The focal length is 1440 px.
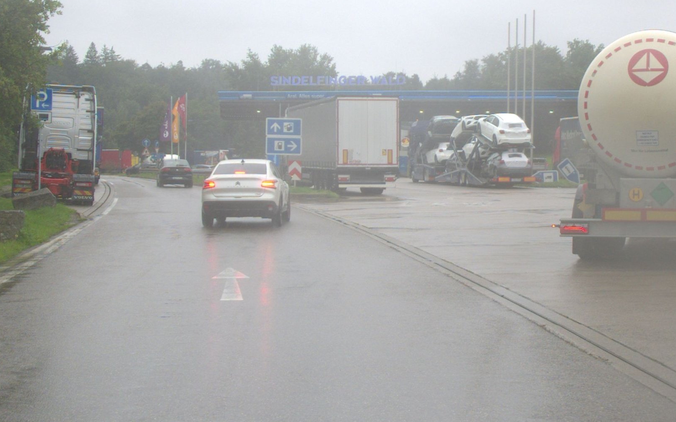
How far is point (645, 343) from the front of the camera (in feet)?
39.2

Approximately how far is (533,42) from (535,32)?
15 centimetres

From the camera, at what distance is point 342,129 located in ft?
188

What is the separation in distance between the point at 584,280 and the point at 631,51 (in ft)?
12.1

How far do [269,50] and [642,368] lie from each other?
50.1 meters

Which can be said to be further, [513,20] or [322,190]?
[322,190]

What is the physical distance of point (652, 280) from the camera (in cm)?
1774

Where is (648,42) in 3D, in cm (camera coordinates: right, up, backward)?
(430, 230, -1979)

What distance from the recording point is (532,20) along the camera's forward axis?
1994 centimetres

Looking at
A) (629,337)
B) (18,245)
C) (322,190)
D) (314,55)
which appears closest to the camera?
(629,337)

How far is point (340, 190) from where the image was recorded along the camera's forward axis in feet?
178

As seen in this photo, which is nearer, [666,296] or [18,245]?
[666,296]

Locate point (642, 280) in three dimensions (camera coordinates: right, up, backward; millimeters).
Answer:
(3769, -861, -17771)

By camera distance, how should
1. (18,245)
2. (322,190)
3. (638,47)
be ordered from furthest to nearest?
(322,190)
(18,245)
(638,47)

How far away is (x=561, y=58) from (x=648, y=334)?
8.04 meters

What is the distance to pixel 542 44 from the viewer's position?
1993 cm

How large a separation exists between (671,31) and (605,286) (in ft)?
14.3

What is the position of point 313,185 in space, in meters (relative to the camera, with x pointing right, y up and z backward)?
(-0.95, 0.98, -56.41)

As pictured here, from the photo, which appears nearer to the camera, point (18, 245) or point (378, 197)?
point (18, 245)

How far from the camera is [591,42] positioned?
19.9 m

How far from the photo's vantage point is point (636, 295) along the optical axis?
16.0 meters

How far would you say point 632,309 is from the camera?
1442 cm

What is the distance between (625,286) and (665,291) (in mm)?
740
